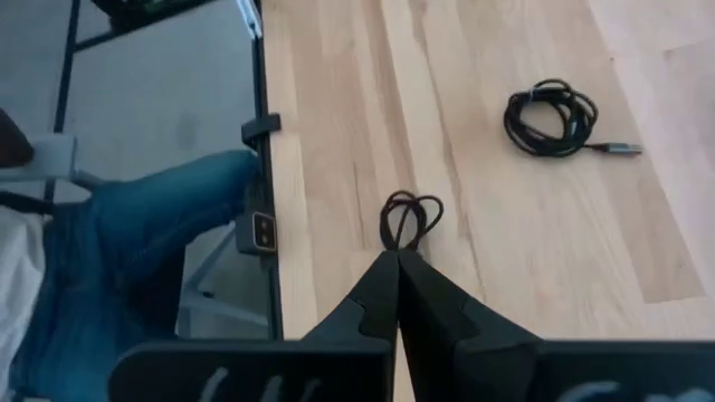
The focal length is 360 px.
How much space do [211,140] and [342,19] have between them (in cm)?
122.0

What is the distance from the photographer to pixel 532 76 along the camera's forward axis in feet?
1.364

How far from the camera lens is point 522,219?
1.252 feet

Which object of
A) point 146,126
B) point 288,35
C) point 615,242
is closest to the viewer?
point 615,242

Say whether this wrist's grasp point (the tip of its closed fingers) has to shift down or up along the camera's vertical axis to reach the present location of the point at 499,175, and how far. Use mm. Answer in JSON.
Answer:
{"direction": "up", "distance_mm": 47}

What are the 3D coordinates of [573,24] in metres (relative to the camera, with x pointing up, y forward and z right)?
(0.208, 0.417, 0.250)

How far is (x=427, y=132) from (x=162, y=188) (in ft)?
1.681

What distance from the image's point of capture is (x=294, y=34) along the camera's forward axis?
1.731 ft

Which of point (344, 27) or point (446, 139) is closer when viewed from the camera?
point (446, 139)

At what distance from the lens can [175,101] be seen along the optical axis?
65.97 inches

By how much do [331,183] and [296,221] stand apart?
0.211 feet

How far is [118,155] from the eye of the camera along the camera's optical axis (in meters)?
1.690

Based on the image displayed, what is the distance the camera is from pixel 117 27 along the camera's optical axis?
24.37 inches

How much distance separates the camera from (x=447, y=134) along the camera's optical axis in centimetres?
42.7

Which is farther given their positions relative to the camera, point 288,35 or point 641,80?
point 288,35

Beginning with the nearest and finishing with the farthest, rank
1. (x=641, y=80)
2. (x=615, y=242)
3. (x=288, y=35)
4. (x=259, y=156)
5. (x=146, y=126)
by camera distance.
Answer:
(x=615, y=242) → (x=641, y=80) → (x=259, y=156) → (x=288, y=35) → (x=146, y=126)

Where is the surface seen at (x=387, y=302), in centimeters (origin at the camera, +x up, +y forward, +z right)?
(-2.0, 7.1, 0.5)

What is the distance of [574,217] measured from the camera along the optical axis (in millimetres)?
368

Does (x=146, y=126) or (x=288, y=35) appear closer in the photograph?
(x=288, y=35)

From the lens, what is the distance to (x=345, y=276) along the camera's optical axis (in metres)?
0.419

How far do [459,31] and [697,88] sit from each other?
25.6cm

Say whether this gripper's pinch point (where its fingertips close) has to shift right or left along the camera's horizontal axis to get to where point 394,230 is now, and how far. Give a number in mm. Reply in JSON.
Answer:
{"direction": "right", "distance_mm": 30}

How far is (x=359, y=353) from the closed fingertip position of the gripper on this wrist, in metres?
0.076

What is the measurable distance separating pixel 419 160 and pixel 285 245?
0.194 m

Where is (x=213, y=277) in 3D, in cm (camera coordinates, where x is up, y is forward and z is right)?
(-29.2, 139.2, -56.3)

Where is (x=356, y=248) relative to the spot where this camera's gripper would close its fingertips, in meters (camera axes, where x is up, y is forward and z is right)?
(-0.036, 0.314, -0.014)

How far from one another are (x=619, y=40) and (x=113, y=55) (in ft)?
7.378
